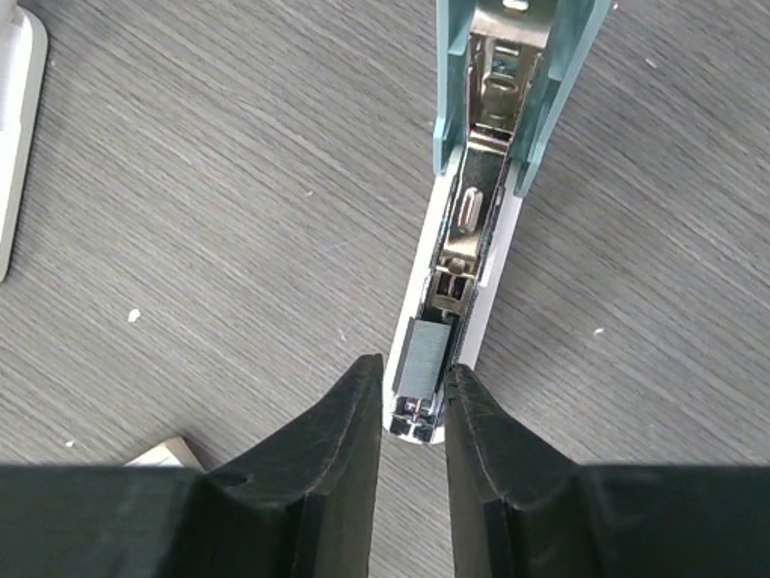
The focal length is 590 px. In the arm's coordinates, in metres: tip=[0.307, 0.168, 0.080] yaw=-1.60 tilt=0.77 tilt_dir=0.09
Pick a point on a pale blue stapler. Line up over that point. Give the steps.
Pale blue stapler: at (521, 5)
Where the gripper would land: (425, 348)
Offset right in the image ≈ 0.024 m
Offset up in the image ≈ 0.077 m
Image right, in the arm's axes = (cos(yaw), sin(yaw)) = (cos(-1.60), sin(-1.60)) = (-0.029, -1.000)
Image up, in the arm's axes = (-sin(yaw), cos(yaw)) = (1.000, -0.029)
Move = offset right × image right + offset up × image up = 0.024 × (-0.029, -1.000) + 0.077 × (1.000, -0.029) = (0.076, -0.026) m
Target = tip + move = (0.307, 0.168) + (0.076, -0.026) = (0.383, 0.142) m
Length of the move = √(0.076² + (-0.026)²) = 0.080 m
Lined up before the move (within 0.02 m)? 0.080 ≥ 0.02, so no
